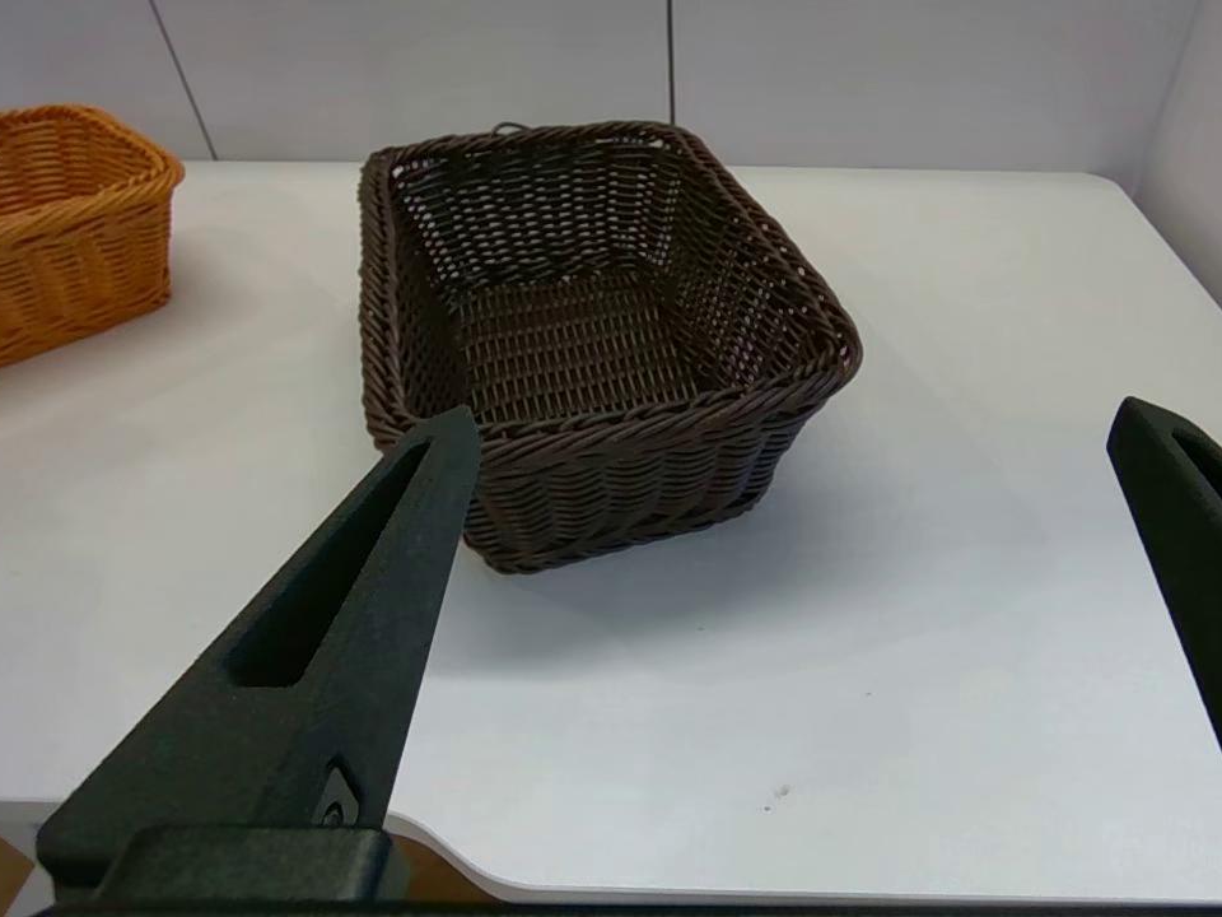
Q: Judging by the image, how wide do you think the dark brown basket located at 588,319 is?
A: 20.3 cm
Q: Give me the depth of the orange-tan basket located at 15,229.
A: 44.4 cm
